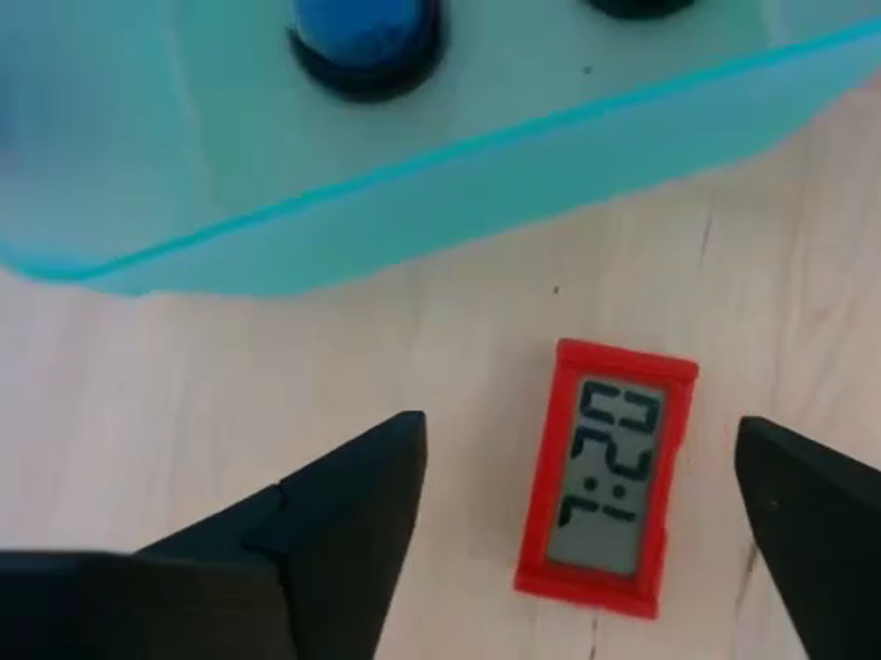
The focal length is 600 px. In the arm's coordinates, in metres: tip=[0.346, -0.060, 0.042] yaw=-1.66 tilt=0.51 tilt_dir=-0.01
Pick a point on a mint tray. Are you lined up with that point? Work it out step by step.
Mint tray: at (479, 149)
Spot straight below the gripper: (571, 438)
Offset right in the image ≈ -0.016 m
Offset up in the image ≈ 0.047 m
Image right, in the arm's axes = (cos(yaw), sin(yaw)) = (cos(-1.66), sin(-1.66)) = (-0.089, -0.996)
Image up, in the arm's axes = (-sin(yaw), cos(yaw)) = (0.996, -0.089)
Move = offset right × image right + offset up × image up = -0.016 × (-0.089, -0.996) + 0.047 × (0.996, -0.089) = (0.048, 0.012) m
Goal = tip + move = (0.346, -0.060) + (0.048, 0.012) = (0.394, -0.048) m
Distance to move = √(0.048² + 0.012²) = 0.049 m
Lined up (within 0.02 m)? 0.049 ≥ 0.02, so no
